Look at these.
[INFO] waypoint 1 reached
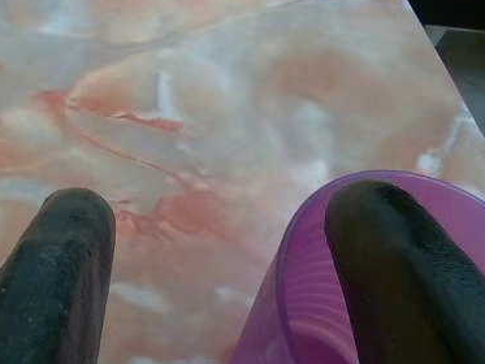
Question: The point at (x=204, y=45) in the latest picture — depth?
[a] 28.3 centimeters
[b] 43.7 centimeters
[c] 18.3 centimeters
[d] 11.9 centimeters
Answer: a

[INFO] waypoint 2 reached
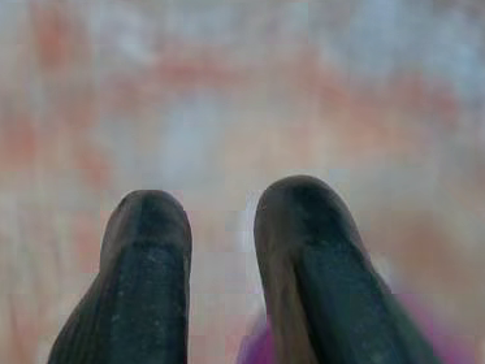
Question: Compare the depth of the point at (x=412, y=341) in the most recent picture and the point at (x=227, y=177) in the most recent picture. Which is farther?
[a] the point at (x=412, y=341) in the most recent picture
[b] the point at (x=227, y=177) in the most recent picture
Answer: b

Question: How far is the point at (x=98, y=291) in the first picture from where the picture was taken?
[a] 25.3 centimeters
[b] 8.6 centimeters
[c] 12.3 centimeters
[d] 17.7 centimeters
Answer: b

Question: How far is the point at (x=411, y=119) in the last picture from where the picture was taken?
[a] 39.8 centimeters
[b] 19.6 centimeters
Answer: a

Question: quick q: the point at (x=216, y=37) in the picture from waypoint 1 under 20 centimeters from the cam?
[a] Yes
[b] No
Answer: b

